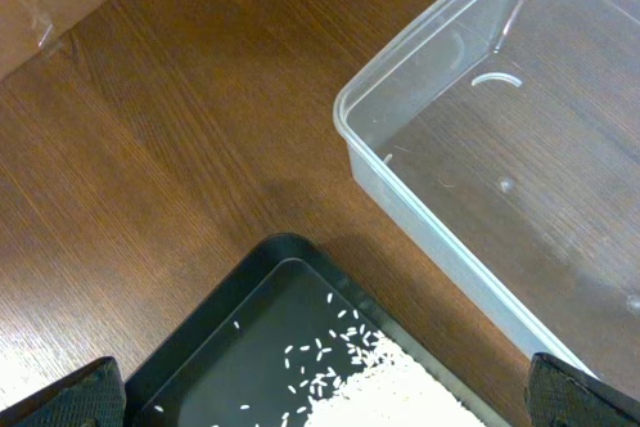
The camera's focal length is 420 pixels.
Is the shallow black tray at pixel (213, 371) left or right of the robot hand? left
Camera-to-shallow black tray range? 11.4 inches
